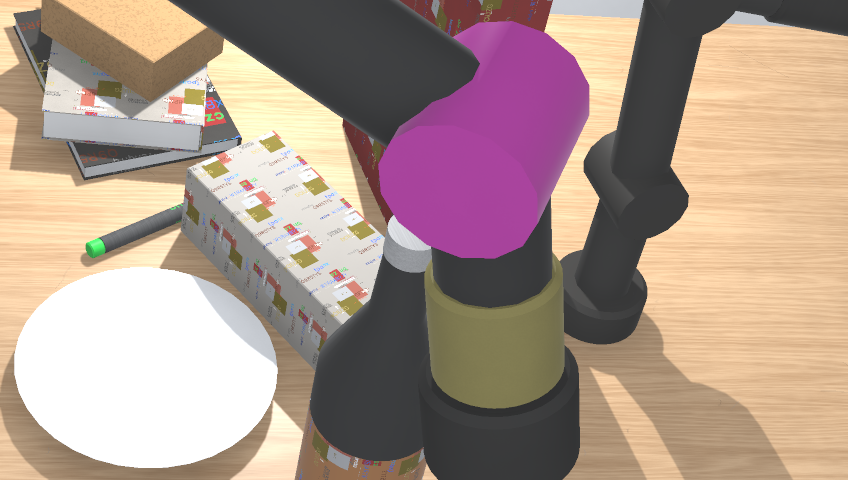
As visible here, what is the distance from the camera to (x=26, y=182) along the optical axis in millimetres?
1364

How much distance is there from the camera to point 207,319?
128.7 cm

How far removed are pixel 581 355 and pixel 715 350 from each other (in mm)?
105

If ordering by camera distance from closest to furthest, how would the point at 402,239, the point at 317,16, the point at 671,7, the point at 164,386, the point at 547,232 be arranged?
the point at 317,16
the point at 547,232
the point at 402,239
the point at 671,7
the point at 164,386

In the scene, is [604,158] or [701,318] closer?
[604,158]

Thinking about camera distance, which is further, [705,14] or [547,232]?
[705,14]

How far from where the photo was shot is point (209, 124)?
1.420 metres

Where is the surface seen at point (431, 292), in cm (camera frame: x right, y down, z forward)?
(0.3, 2.3, 80.9)

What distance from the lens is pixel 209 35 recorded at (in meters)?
1.403

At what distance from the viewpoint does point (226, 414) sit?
1230mm

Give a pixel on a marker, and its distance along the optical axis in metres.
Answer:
(134, 231), 1.332 metres

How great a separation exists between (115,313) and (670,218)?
39.1cm

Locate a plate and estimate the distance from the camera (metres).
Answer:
(145, 367), 1.255 metres

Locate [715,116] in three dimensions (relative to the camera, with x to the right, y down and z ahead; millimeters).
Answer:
(246, -104, 1551)

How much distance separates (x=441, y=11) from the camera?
1.233 meters

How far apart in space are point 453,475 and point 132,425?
42.3 cm

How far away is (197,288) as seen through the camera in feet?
4.262

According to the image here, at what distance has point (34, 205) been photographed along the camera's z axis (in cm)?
134.9

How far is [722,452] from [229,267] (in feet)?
1.229
